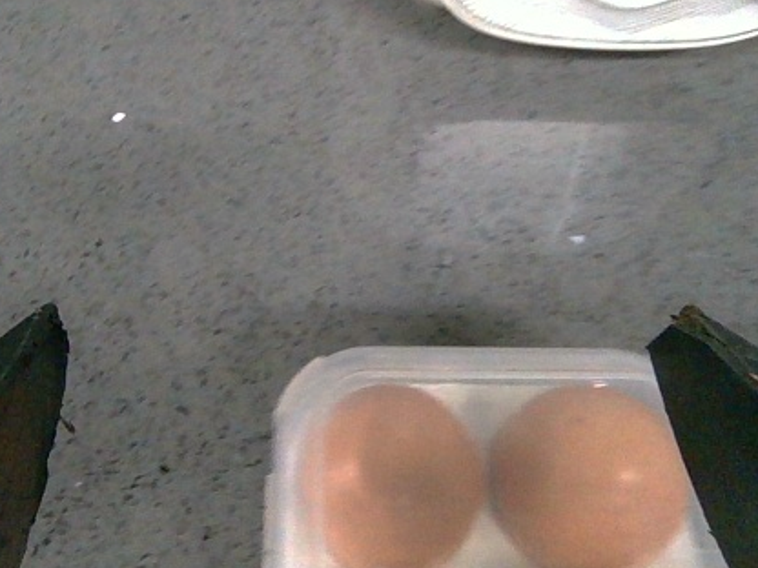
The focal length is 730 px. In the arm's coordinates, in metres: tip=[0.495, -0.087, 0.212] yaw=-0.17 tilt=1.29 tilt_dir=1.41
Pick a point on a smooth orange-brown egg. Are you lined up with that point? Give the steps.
Smooth orange-brown egg: at (392, 470)
Where the gripper would land if lowered vertically: (341, 488)
Offset right in the image: about 0.011 m
Offset up in the image: about 0.004 m
Image right, in the arm's axes = (cos(yaw), sin(yaw)) = (cos(-0.17), sin(-0.17)) = (0.986, -0.169)
Image up, in the arm's axes = (-sin(yaw), cos(yaw)) = (0.169, 0.986)
Move = offset right * image right + offset up * image up = 0.011 * (0.986, -0.169) + 0.004 * (0.169, 0.986) = (0.012, 0.002) m
Target = tip + move = (0.495, -0.087) + (0.012, 0.002) = (0.507, -0.085) m
Distance to move = sqrt(0.012^2 + 0.002^2) = 0.012 m
Lined up (within 0.02 m)? 0.012 < 0.02, so yes
